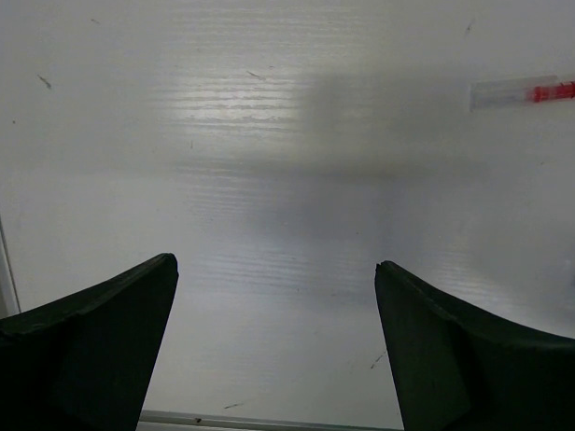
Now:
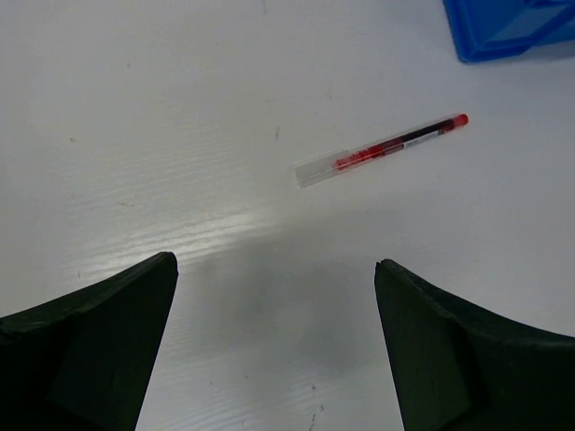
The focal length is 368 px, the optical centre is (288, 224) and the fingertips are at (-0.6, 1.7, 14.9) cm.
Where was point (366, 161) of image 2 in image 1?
out of view
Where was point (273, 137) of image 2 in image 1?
[463, 31]
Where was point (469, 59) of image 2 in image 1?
out of view
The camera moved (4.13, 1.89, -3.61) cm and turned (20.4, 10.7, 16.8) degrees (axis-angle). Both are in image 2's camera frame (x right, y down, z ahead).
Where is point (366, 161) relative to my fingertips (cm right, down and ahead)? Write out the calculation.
In image 1: out of view, so can't triangulate
Estimated depth: about 27.2 cm
Right of the camera = (x - centre x) * depth / focal length = (366 - 288) * 27.2 / 368 = 5.8 cm
Down from the camera = (y - centre y) * depth / focal length = (161 - 224) * 27.2 / 368 = -4.7 cm
From the fingertips = (right, down, depth) - fingertips = (5.8, -4.7, 27.2) - (-0.6, 1.7, 14.9) = (6.4, -6.4, 12.3) cm
Between the fingers? no
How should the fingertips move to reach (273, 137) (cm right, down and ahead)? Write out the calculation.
In image 1: (463, 31)
Lens distortion: small
With the camera's turn undone = (463, 31) rotated by (-20.4, -10.7, -16.8) degrees = (336, 156)
Parallax in x = 336 - 273 = 63 px
Pixels from centre = 336 - 288 = 48 px
Depth = (focal length * move right - pixels from centre * move ahead) / parallax = (368 * 4.13 - 48 * (-3.61)) / 63 = (1519.84 - (-173.28)) / 63 = 1693.12 / 63 = 26.9 cm
Right of the camera = (x - centre x) * depth / focal length = (273 - 288) * 26.9 / 368 = -1.1 cm
Down from the camera = (y - centre y) * depth / focal length = (137 - 224) * 26.9 / 368 = -6.4 cm
From the fingertips = (right, down, depth) - fingertips = (-1.1, -6.4, 26.9) - (-0.6, 1.7, 14.9) = (-0.5, -8.1, 12.0) cm
Between the fingers? no
